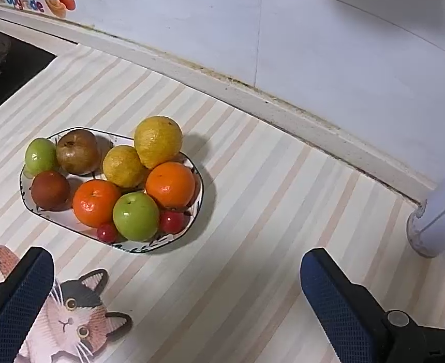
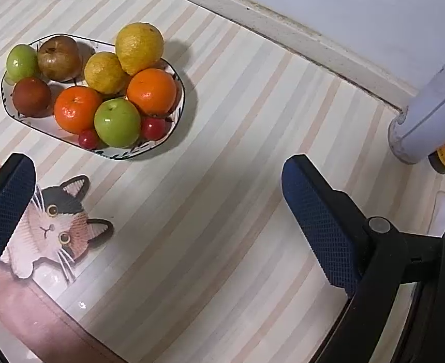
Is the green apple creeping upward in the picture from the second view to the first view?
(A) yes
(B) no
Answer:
(B)
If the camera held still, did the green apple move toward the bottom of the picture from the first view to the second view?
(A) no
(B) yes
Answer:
(A)
